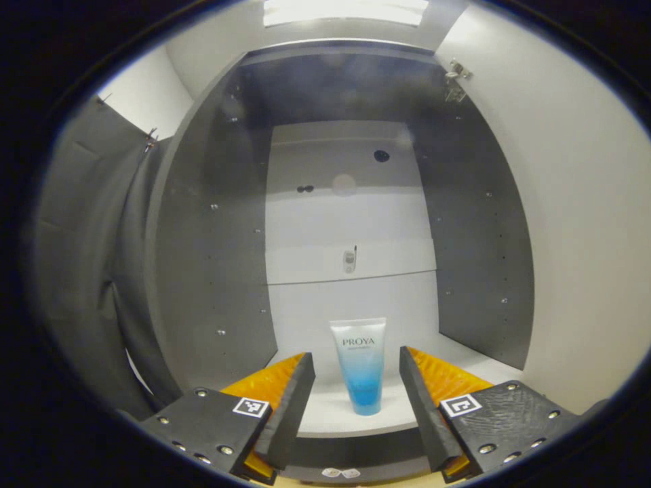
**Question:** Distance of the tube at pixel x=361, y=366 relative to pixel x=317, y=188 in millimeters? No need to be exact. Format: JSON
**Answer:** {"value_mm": 426}

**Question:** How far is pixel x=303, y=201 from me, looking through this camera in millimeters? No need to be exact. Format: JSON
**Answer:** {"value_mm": 487}

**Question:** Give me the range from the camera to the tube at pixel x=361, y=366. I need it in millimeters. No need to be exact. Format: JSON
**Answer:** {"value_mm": 177}

